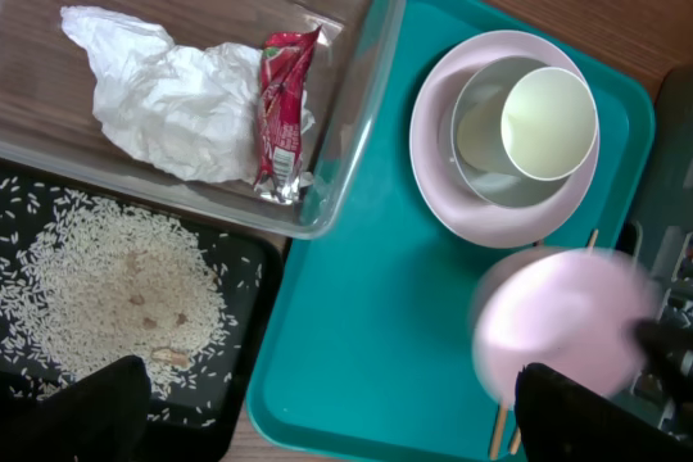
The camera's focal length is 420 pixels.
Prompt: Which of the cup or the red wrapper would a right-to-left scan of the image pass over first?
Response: the cup

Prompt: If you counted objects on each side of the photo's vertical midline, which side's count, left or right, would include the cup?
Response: right

